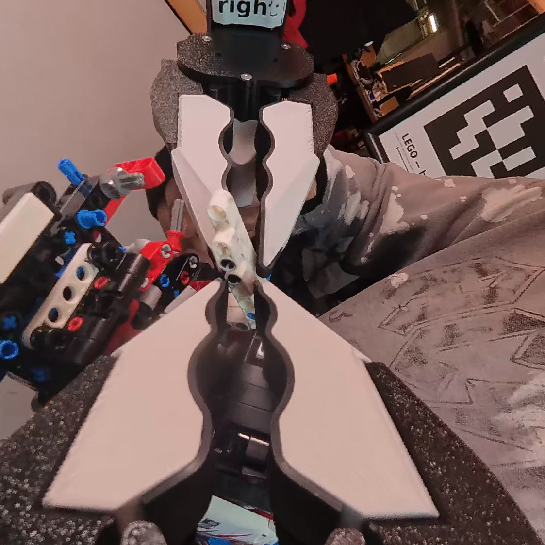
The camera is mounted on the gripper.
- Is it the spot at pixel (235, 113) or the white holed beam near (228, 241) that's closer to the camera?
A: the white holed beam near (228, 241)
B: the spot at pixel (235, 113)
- A
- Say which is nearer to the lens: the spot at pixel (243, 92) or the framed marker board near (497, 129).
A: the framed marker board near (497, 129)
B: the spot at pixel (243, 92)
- B
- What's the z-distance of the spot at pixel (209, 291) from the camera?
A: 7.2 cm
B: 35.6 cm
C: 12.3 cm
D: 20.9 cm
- C
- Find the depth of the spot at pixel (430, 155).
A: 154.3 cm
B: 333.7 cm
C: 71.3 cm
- C
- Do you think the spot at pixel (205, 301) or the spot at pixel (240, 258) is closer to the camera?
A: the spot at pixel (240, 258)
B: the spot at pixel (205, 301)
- B
